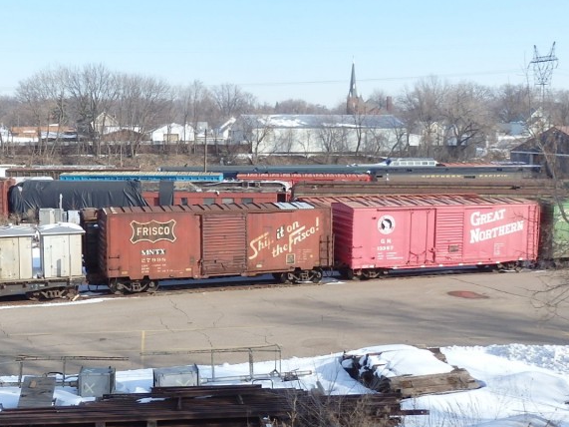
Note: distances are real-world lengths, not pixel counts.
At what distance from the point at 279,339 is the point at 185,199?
1172cm

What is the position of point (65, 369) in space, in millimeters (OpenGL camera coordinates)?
(-4326, -3079, -12858)

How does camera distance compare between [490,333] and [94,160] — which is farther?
[94,160]

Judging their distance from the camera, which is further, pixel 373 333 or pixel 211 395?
pixel 373 333

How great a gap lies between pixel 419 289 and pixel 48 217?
17.6m

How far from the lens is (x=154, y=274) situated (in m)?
19.7

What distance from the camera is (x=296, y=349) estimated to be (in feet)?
47.7

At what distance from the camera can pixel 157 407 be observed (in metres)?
9.27

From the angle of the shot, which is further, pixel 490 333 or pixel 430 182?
pixel 430 182

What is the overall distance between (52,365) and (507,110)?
224 feet

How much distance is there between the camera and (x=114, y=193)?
31527mm

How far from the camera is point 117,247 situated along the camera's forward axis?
19.2 meters

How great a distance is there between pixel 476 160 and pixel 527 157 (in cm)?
1746

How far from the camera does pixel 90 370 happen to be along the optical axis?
436 inches

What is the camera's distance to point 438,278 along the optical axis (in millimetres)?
22250

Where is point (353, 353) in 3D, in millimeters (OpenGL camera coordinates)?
(1342, -2756, -13103)

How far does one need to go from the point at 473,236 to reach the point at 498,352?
902cm

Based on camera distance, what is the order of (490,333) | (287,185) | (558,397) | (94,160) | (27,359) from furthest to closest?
(94,160) → (287,185) → (490,333) → (27,359) → (558,397)

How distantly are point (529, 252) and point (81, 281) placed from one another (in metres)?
15.1

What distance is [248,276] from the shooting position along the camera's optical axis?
21541 mm

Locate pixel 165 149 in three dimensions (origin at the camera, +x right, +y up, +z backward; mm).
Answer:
(-14304, 7711, -79338)

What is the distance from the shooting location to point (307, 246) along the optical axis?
21.2 m

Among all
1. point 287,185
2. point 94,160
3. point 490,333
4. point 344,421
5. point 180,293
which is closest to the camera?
point 344,421
